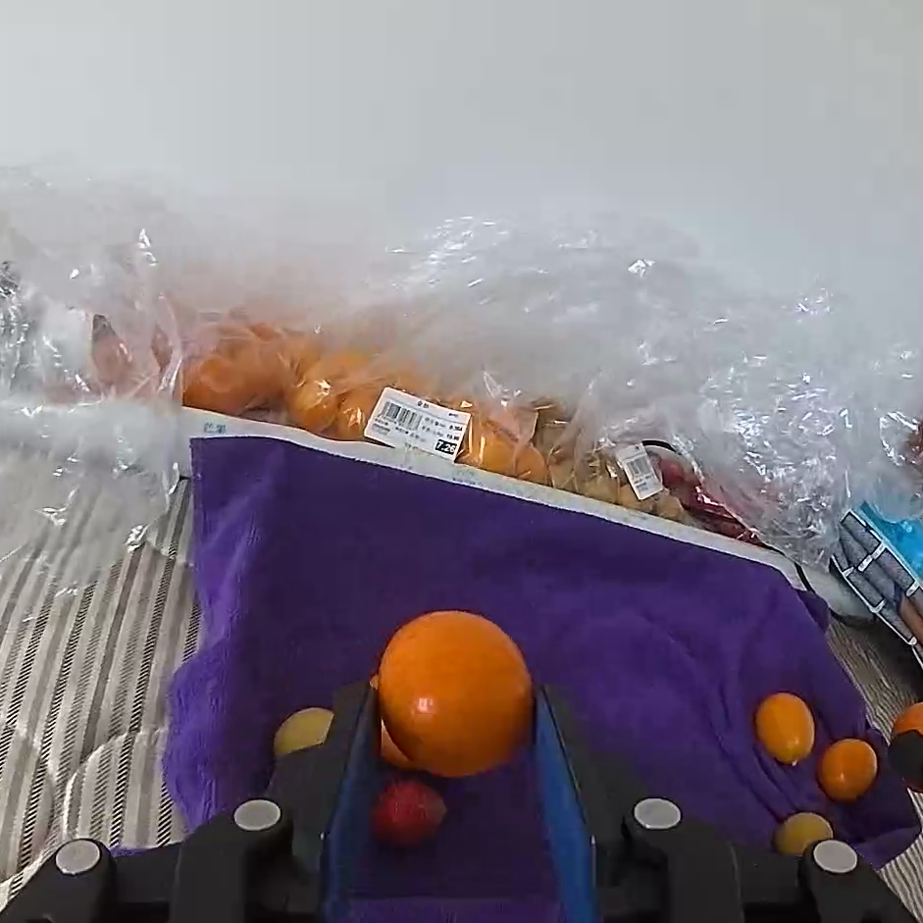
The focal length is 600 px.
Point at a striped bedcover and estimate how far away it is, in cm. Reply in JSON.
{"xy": [3, 736], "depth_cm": 15.5}
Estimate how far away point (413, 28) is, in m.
0.279
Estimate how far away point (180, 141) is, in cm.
29.7
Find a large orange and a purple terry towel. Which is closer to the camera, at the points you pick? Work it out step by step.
Large orange: at (455, 700), depth: about 10.8 cm
Purple terry towel: at (662, 639), depth: about 30.3 cm
Comparison: 10.8 < 30.3
Closer: large orange
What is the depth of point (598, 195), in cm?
37.3
